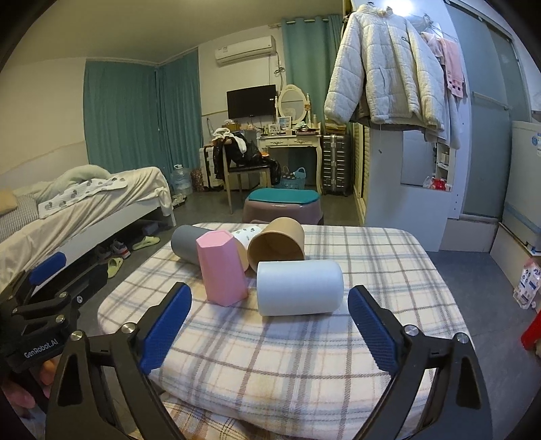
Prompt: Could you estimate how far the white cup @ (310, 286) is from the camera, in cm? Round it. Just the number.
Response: 23

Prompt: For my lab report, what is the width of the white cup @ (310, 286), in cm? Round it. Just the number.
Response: 7

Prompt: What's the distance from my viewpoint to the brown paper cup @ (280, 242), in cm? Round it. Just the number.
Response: 38

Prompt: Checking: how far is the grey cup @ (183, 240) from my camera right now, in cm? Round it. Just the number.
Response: 36

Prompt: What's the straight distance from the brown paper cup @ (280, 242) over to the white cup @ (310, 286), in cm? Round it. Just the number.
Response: 16

